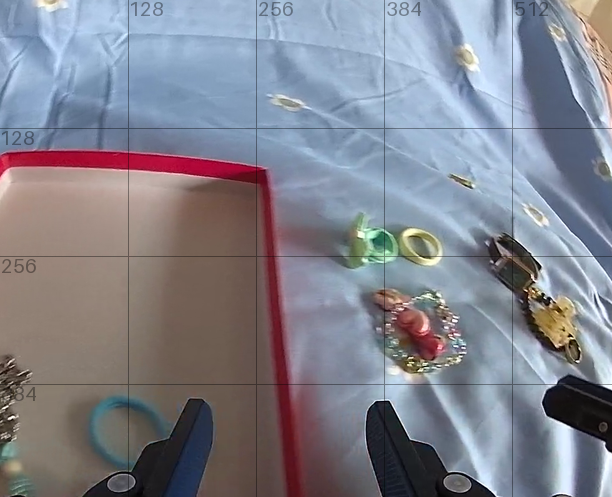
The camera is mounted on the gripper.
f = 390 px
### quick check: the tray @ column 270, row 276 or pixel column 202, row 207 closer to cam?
tray @ column 270, row 276

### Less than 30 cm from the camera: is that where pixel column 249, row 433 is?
yes

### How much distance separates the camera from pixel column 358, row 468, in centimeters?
16.4

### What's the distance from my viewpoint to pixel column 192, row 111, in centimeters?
35.7

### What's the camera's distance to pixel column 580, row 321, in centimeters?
31.1

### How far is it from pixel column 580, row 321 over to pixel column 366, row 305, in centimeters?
24.5

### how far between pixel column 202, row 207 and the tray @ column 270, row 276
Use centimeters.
8.9

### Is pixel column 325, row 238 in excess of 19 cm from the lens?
yes

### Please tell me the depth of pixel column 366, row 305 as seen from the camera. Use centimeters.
25.3

